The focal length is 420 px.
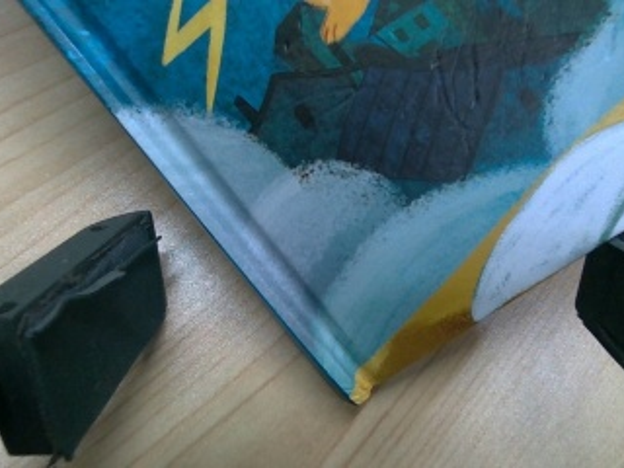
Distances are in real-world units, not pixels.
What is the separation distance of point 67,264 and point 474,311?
7.5 centimetres

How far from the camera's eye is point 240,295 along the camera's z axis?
0.333ft

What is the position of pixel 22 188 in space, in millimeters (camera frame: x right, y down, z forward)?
(-67, -11, 102)

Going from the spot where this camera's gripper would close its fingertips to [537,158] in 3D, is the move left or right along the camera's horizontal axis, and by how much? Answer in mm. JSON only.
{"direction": "right", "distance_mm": 31}

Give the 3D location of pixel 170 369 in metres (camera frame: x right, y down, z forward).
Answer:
(-0.030, 0.029, 0.094)

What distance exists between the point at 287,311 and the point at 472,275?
3.9cm

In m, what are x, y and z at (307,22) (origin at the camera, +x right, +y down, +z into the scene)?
(-0.001, -0.041, 0.083)

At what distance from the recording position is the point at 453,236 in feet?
0.278

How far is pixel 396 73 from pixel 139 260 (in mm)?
56

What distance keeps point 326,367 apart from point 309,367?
0.039 feet

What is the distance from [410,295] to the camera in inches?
3.28

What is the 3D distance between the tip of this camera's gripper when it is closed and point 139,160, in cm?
5.7

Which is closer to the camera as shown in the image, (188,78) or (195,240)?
(188,78)

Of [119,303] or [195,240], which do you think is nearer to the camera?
[119,303]

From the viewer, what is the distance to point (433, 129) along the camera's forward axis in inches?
2.88

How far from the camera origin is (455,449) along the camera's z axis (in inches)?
3.78

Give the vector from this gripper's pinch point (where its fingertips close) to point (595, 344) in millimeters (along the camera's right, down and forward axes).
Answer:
(65, 35, 3)

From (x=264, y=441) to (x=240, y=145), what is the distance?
6.3cm

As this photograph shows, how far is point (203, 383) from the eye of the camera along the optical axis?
0.094 meters

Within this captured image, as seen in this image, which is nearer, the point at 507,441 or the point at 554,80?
the point at 554,80

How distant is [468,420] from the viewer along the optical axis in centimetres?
9.9

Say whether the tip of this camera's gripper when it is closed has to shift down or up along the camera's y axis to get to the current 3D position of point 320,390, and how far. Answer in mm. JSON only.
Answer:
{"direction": "down", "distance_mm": 40}

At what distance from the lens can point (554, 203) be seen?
7.7cm

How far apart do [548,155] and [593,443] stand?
76 mm

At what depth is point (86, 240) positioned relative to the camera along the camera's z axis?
2.93 inches
